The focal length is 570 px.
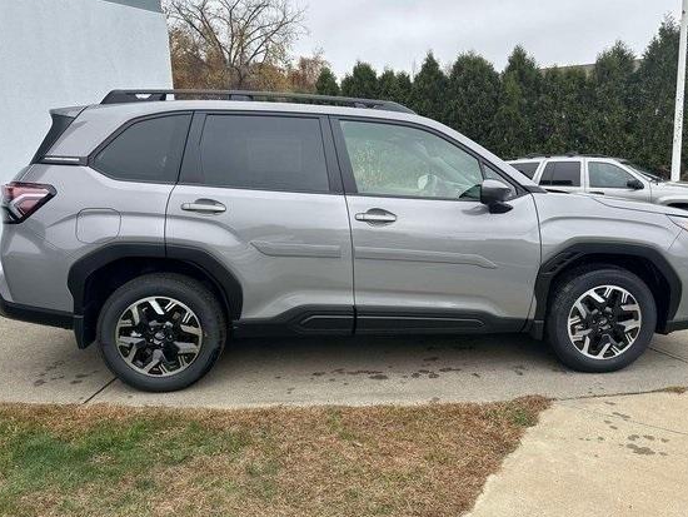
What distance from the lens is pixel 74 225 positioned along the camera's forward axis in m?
3.61

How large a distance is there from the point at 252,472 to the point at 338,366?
154cm

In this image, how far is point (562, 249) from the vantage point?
3794 millimetres

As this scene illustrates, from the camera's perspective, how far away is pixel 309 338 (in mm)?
4879

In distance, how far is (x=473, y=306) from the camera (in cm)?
384

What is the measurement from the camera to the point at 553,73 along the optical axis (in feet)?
46.7

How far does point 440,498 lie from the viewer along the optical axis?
261 centimetres

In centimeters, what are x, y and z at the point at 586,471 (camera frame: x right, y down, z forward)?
(121, 106, 283)

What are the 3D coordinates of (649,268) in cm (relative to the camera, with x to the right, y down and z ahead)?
(215, 7, 396)

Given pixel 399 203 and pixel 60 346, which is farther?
pixel 60 346

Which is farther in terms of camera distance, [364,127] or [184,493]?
[364,127]

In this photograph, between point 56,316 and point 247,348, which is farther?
point 247,348

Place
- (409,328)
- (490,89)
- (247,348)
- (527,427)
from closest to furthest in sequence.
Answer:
1. (527,427)
2. (409,328)
3. (247,348)
4. (490,89)

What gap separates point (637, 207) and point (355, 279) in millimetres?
2053

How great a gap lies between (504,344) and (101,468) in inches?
124

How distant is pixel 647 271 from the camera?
13.1ft

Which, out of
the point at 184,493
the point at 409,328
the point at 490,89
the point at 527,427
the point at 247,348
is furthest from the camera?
the point at 490,89

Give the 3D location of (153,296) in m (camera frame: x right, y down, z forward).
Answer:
(-1.20, 0.24, 3.67)

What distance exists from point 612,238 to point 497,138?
11.3m

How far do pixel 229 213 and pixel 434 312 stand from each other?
4.86 feet

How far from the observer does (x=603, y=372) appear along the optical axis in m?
4.04

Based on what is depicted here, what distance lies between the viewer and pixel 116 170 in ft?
12.1

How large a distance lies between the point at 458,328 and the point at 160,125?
238 cm
